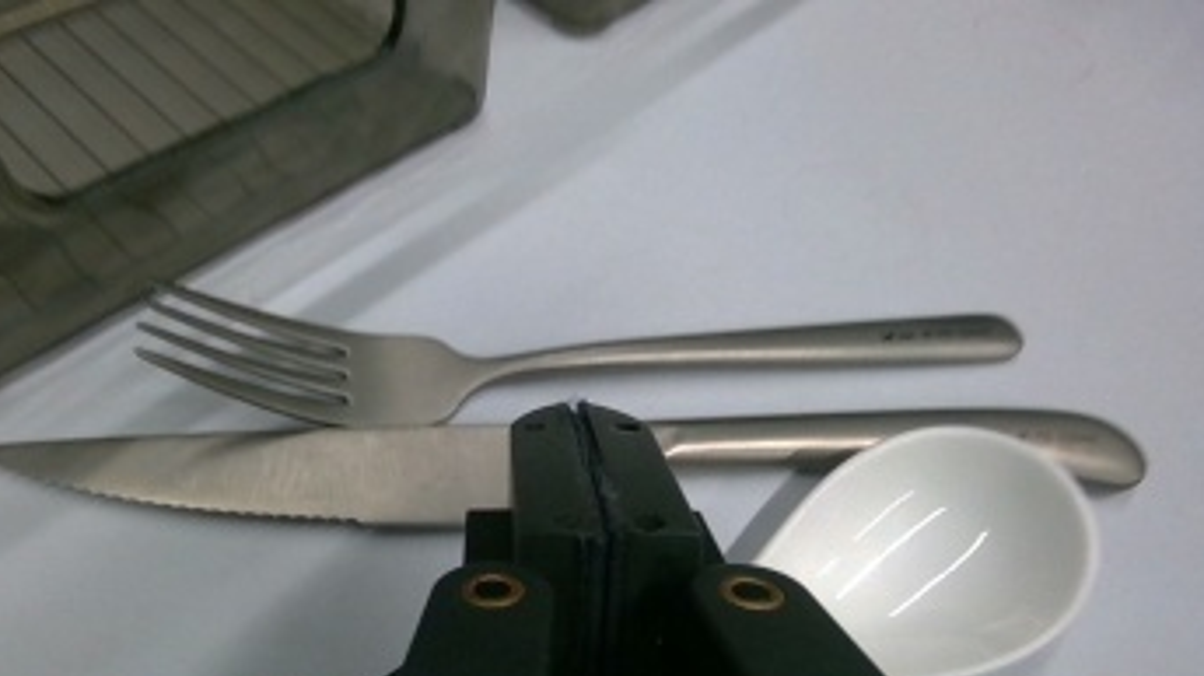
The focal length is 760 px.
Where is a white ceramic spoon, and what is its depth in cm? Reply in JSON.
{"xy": [939, 541], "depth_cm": 14.7}
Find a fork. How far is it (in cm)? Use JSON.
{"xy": [467, 369], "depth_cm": 16.3}
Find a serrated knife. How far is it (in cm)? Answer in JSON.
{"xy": [274, 474], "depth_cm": 14.3}
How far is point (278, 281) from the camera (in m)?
0.17
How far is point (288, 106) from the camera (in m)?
0.16
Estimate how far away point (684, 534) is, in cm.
7.4
